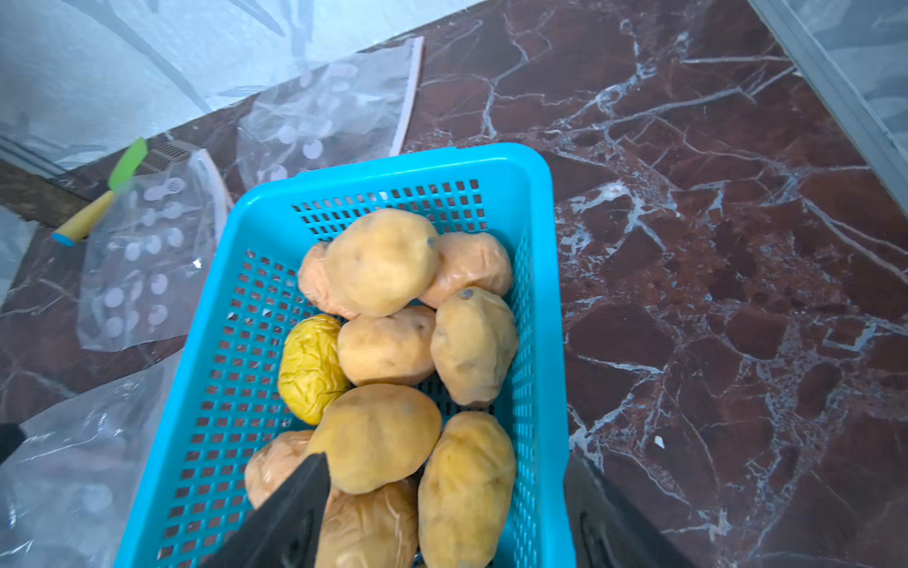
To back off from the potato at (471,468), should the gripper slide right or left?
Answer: left
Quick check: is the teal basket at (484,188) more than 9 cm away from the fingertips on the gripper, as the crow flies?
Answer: yes
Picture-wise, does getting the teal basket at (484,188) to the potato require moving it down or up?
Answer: down
